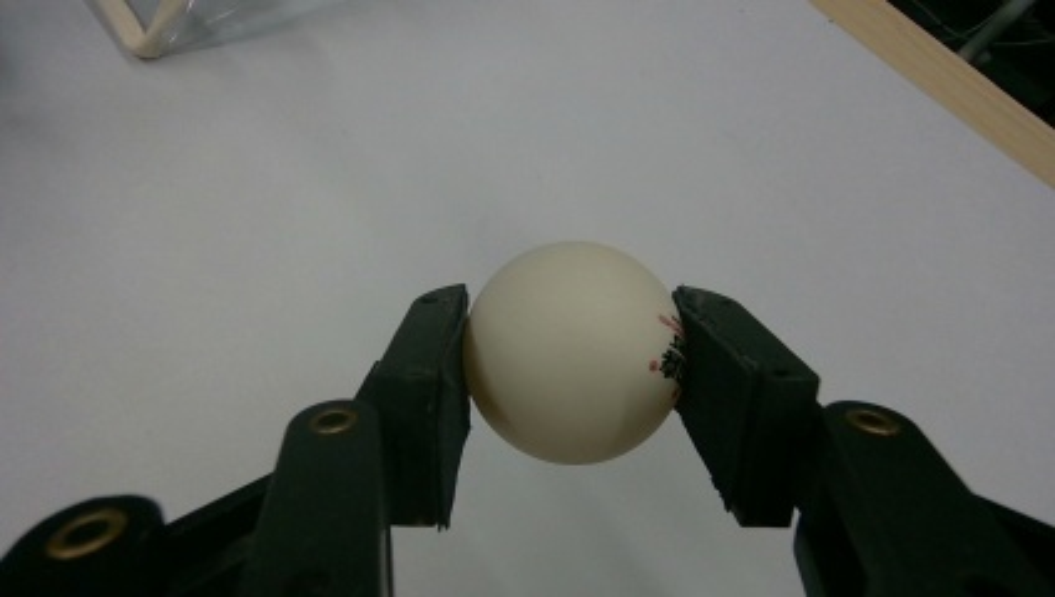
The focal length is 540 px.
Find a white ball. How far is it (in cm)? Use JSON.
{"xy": [573, 351], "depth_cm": 8.2}
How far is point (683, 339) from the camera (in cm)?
8.9
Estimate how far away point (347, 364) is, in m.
0.199
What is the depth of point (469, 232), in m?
0.231
